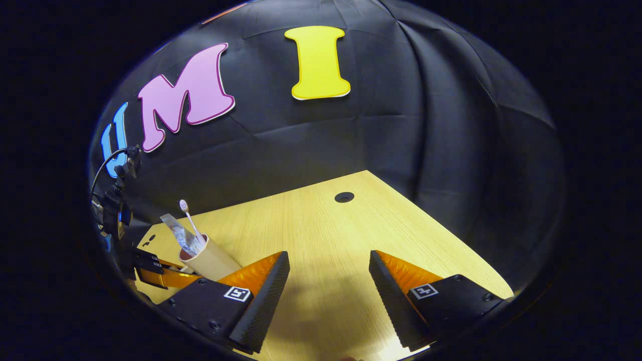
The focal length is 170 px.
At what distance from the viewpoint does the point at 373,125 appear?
466 millimetres

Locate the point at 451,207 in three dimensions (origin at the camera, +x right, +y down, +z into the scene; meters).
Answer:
(0.457, 0.090, 0.430)

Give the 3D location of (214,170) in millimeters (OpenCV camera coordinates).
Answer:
(-334, -51, 425)

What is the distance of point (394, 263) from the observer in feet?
0.359

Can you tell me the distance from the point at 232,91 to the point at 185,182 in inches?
14.45

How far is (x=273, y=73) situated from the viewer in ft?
1.032

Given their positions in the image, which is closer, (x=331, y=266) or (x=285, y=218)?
(x=331, y=266)

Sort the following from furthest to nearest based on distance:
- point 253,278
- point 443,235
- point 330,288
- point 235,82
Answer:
point 235,82, point 443,235, point 330,288, point 253,278

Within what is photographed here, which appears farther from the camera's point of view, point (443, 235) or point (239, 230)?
point (239, 230)

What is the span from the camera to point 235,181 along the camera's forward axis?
0.470 meters

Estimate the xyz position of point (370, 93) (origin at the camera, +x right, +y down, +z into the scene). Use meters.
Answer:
(0.149, -0.317, 0.403)

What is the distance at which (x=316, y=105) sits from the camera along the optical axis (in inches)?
15.65

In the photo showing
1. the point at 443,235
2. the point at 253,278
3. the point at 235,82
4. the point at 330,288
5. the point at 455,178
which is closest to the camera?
the point at 253,278

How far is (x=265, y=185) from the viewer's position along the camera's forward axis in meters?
0.509

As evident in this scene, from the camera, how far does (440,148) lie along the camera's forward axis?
41.4 centimetres

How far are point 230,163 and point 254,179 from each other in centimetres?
10.0

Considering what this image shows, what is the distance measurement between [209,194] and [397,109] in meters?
0.722

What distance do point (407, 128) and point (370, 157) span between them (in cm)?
17.7

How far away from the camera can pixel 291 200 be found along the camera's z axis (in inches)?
18.77

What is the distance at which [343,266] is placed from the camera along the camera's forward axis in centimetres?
22.8

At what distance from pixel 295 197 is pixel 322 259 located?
273mm

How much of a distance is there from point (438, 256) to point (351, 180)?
14.94 inches

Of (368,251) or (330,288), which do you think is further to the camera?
(368,251)
